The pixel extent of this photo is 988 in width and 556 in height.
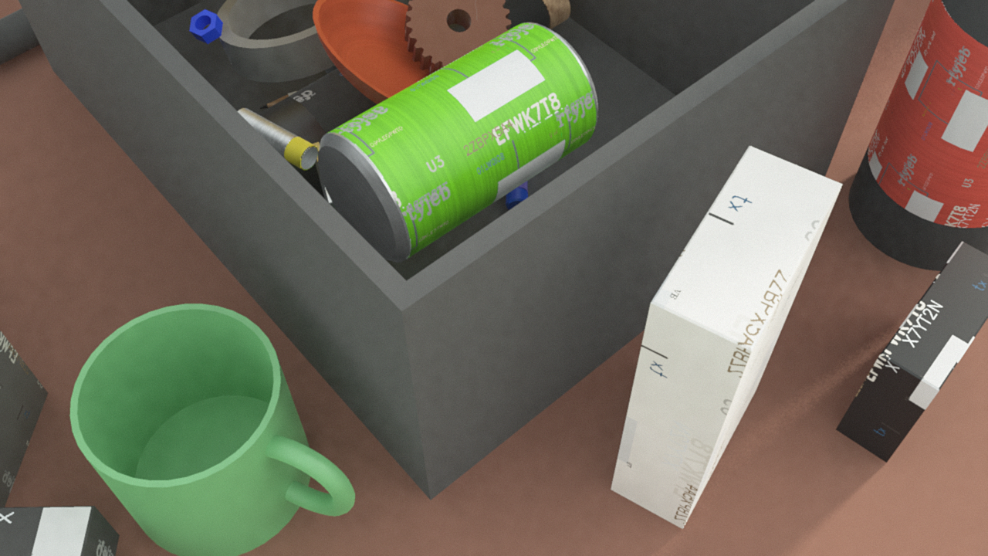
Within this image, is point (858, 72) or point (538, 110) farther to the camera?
point (858, 72)

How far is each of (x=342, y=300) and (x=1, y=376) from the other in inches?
7.56

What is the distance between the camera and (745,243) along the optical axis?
0.378 metres

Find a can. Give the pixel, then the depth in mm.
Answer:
[458,140], 441 mm

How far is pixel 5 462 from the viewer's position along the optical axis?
19.52 inches

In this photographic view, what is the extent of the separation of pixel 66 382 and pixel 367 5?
10.36 inches

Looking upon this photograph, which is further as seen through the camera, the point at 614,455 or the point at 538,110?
the point at 614,455

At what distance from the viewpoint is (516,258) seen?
0.394m

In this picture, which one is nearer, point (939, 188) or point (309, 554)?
point (309, 554)

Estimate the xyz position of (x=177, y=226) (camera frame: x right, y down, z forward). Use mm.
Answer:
(-187, -30, 598)

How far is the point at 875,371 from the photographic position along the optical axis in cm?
46.7

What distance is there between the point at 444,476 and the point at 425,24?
0.248m

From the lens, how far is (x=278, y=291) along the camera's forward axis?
50.5 centimetres

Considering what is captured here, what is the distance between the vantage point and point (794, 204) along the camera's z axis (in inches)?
15.30

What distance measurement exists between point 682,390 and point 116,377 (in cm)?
25.8

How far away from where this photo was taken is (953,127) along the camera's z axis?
1.624 feet

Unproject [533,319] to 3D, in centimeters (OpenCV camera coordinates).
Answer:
(1.7, 1.8, 44.3)

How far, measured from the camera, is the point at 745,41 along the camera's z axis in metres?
0.575

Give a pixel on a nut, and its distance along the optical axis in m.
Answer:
[201,22], 0.600 m
